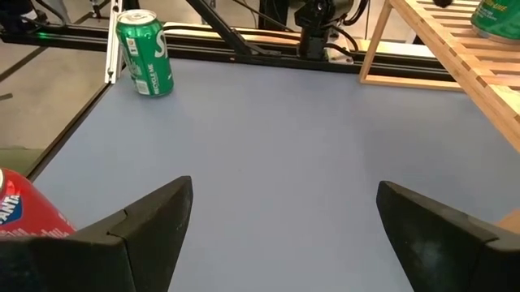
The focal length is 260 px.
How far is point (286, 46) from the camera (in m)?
0.573
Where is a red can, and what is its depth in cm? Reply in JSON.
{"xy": [31, 217], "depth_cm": 18.7}
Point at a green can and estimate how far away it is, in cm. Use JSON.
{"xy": [140, 27], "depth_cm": 36.4}
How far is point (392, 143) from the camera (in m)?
0.408
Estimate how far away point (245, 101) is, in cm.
45.6
